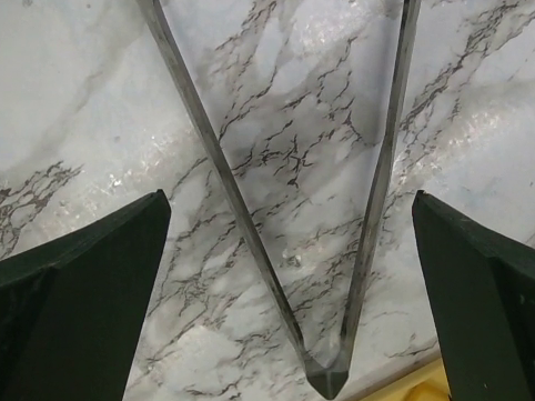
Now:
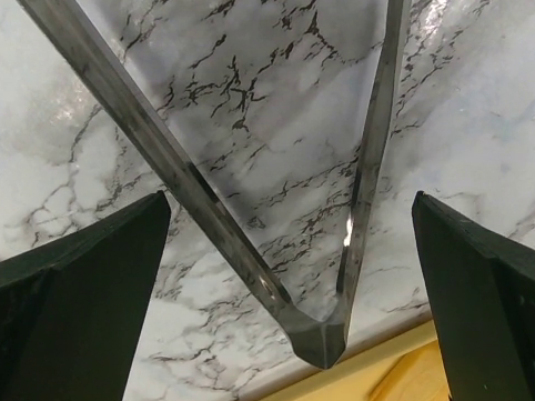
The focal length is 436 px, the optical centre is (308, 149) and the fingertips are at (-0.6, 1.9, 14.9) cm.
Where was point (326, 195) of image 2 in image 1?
[347, 242]
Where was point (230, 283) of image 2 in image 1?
[265, 316]
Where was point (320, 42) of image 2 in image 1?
[351, 130]
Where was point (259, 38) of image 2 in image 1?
[313, 124]
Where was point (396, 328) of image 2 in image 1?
[395, 374]
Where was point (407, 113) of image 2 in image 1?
[406, 183]
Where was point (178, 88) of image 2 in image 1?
[255, 152]
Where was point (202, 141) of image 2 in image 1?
[265, 192]
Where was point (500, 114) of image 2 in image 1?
[469, 189]
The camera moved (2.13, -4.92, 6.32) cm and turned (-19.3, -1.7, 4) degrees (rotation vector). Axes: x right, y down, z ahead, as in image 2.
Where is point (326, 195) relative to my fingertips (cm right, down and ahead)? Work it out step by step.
In image 1: (347, 242)
Lens distortion: small
Corrected for the turn = (347, 242) rotated by (19.3, 1.7, -4) degrees = (361, 90)
Parallax in y = 90 - 195 = -105 px
Pixels from centre = 90 - 149 = -59 px
Depth = (focal length × move down - pixels from centre × move ahead) / parallax = (436 × (-4.92) - (-59) × 6.32) / (-105) = (-2145.12 - (-372.88)) / (-105) = -1772.24 / (-105) = 16.9 cm
Right of the camera = (x - centre x) × depth / focal length = (326 - 308) × 16.9 / 436 = 0.7 cm
Down from the camera = (y - centre y) × depth / focal length = (195 - 149) × 16.9 / 436 = 1.8 cm
From the fingertips = (right, down, depth) - fingertips = (0.7, 1.8, 16.9) - (-0.6, 1.9, 14.9) = (1.3, -0.1, 2.0) cm
Between the fingers? maybe
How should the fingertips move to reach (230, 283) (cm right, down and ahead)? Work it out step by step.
In image 1: (265, 316)
Lens distortion: small
Corrected for the turn = (265, 316) rotated by (19.3, 1.7, -4) degrees = (287, 163)
Parallax in y = 163 - 283 = -120 px
Pixels from centre = 163 - 149 = 14 px
Depth = (focal length × move down - pixels from centre × move ahead) / parallax = (436 × (-4.92) - 14 × 6.32) / (-120) = (-2145.12 - 88.48) / (-120) = -2233.6 / (-120) = 18.6 cm
Right of the camera = (x - centre x) × depth / focal length = (230 - 308) × 18.6 / 436 = -3.3 cm
Down from the camera = (y - centre y) × depth / focal length = (283 - 149) × 18.6 / 436 = 5.7 cm
From the fingertips = (right, down, depth) - fingertips = (-3.3, 5.7, 18.6) - (-0.6, 1.9, 14.9) = (-2.7, 3.8, 3.7) cm
Between the fingers? no
